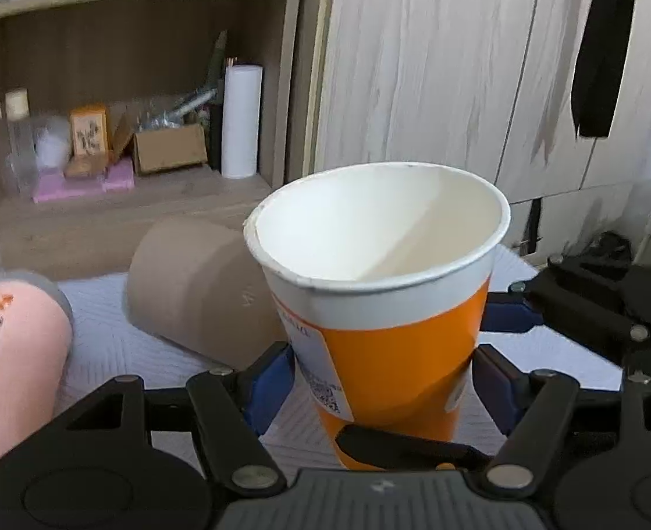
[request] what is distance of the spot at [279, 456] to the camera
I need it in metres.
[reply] Approximately 0.209 metres
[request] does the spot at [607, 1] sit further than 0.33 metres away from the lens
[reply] Yes
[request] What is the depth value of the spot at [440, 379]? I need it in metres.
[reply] Approximately 0.124 metres
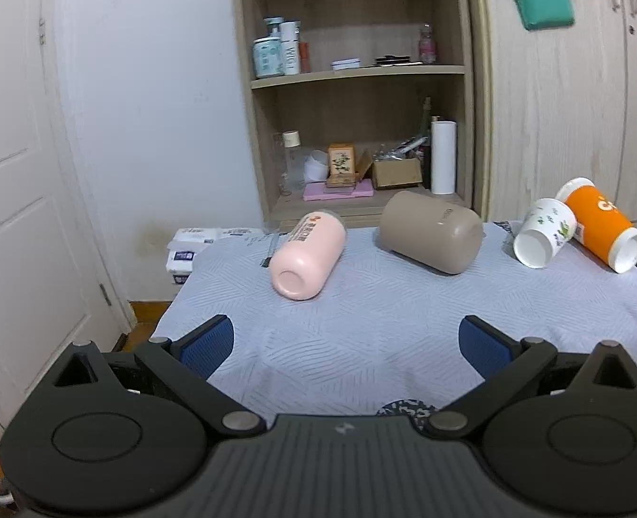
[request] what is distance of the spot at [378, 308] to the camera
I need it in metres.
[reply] Approximately 0.348 metres
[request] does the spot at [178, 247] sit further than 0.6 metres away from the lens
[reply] Yes
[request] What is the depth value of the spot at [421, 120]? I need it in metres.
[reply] Approximately 0.916 metres
